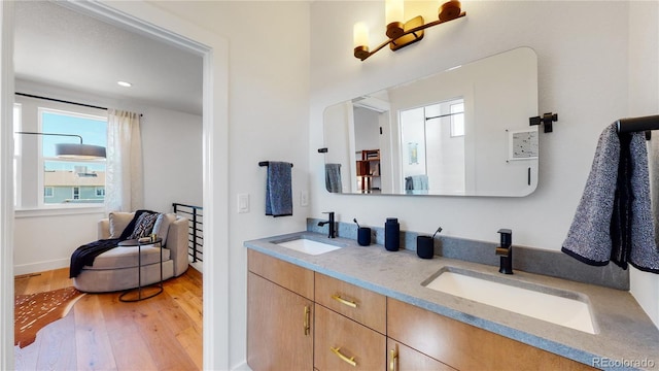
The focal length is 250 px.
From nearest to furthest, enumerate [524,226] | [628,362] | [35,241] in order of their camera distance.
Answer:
[628,362] < [524,226] < [35,241]

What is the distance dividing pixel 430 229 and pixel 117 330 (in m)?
2.64

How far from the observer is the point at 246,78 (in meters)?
1.62

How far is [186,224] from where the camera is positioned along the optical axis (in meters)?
3.34

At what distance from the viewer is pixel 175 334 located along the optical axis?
2053 mm

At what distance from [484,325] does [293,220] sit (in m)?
1.41

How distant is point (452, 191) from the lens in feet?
4.17

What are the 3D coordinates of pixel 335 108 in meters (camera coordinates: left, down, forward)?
(-0.04, -0.57, 1.83)

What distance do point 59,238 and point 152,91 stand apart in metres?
2.46

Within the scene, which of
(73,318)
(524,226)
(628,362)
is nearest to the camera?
(628,362)

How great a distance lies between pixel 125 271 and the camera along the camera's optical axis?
280cm

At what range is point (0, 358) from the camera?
949 mm

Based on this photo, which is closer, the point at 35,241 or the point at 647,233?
the point at 647,233

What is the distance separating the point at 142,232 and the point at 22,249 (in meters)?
1.62

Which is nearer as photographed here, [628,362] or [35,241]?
[628,362]

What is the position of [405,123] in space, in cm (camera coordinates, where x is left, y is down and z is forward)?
(-45, -37, 146)

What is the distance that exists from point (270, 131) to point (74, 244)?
395 cm

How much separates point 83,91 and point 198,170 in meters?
1.88

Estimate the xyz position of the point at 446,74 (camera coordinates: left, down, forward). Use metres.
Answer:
(-0.61, -0.57, 1.29)

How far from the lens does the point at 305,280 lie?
47.8 inches

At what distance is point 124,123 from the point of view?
12.6 feet

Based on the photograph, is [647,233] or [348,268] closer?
[647,233]

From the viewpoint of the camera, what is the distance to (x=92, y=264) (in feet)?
8.96
